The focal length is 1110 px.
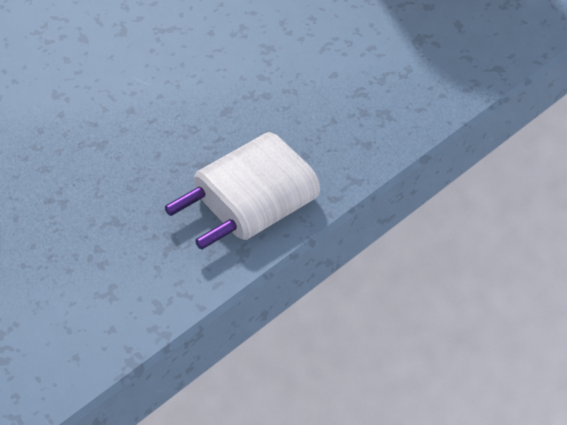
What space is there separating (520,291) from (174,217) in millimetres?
864

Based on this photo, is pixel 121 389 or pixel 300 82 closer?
pixel 121 389

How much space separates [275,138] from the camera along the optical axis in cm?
40.0

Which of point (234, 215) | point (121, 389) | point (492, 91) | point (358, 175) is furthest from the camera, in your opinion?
point (492, 91)

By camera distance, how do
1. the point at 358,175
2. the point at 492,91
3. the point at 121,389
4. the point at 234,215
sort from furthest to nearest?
the point at 492,91 → the point at 358,175 → the point at 234,215 → the point at 121,389

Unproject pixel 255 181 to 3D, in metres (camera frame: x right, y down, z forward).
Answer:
(-0.010, -0.011, 0.387)

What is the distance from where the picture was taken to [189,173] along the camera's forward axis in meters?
0.41

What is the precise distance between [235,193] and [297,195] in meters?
0.02

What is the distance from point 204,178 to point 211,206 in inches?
0.47

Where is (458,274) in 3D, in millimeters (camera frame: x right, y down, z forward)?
(193, 69, 1221)

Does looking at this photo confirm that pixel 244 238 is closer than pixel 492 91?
Yes

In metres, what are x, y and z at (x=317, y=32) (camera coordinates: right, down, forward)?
(0.014, -0.075, 0.460)

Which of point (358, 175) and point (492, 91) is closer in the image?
point (358, 175)

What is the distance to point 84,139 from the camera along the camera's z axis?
42.3 centimetres

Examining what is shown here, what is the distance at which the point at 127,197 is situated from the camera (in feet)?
1.33

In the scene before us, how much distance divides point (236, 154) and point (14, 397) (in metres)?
0.11

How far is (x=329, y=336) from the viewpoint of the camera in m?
1.17

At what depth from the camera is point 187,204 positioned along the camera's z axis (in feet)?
1.28

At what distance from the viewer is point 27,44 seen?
458mm

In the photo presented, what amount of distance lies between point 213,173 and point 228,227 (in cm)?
2.1

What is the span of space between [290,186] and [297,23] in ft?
0.34

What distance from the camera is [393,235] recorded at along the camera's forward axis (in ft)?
4.12

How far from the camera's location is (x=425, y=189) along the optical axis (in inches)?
16.92
